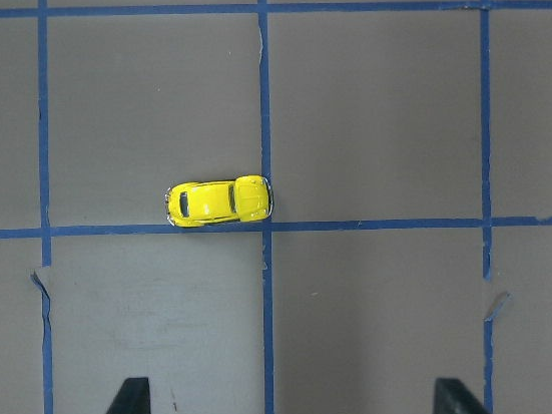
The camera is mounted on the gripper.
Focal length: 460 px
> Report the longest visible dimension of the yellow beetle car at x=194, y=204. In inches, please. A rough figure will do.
Roughly 4 inches.
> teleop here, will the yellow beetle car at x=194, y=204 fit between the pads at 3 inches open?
Yes.
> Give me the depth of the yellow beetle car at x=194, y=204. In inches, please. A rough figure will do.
Roughly 18 inches.
